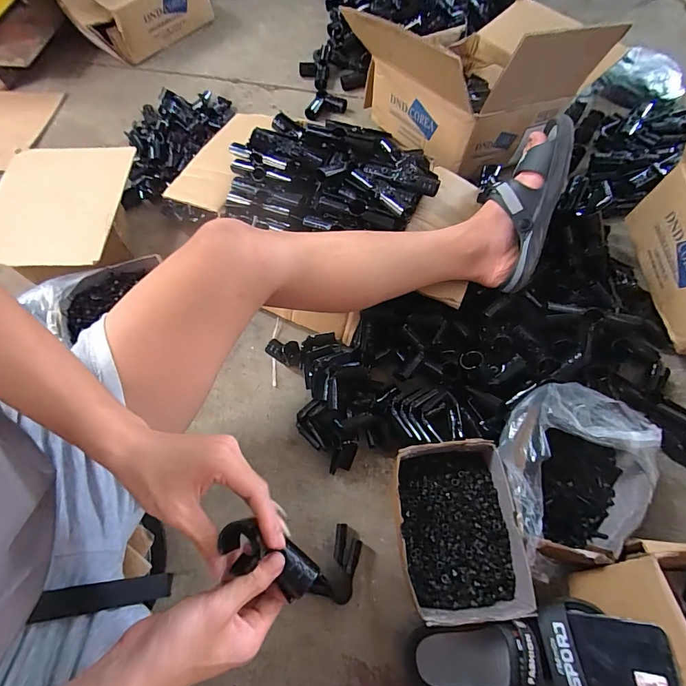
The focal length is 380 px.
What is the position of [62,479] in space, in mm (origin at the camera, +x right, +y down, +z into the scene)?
(-280, 136, 378)

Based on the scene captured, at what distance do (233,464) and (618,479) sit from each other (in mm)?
572

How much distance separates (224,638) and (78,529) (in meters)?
0.194

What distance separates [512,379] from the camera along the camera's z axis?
0.583 m

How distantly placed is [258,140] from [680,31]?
1397 mm

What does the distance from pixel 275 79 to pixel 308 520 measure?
1.101 meters

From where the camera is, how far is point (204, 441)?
0.324 metres

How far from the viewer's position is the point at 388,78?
32.50 inches

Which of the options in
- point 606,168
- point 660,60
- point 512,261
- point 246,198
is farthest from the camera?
point 660,60

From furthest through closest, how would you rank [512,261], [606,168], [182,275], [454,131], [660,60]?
1. [660,60]
2. [606,168]
3. [454,131]
4. [512,261]
5. [182,275]

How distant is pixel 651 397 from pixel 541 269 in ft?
0.909

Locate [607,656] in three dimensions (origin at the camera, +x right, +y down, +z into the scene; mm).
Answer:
(297, 352, 432)

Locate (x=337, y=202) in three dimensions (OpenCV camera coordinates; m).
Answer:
(-0.009, -0.234, 0.637)

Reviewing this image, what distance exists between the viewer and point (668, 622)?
420mm

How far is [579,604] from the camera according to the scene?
0.484 meters

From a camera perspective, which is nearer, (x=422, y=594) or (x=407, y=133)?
(x=422, y=594)

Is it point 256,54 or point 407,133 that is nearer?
point 407,133

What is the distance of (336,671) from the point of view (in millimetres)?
514

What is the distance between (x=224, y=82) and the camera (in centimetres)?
106.5

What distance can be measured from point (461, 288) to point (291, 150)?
37.6cm

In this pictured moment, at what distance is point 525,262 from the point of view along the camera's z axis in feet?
1.856

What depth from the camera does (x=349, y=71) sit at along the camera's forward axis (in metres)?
1.028

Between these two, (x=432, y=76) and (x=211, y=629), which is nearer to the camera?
(x=211, y=629)
